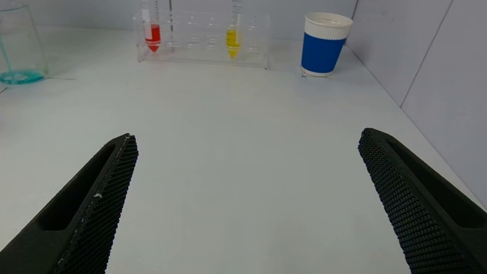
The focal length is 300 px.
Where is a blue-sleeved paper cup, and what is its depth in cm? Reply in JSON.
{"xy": [326, 27], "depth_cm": 45.7}
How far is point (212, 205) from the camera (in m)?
0.273
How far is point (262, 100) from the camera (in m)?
0.436
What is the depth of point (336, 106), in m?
0.435
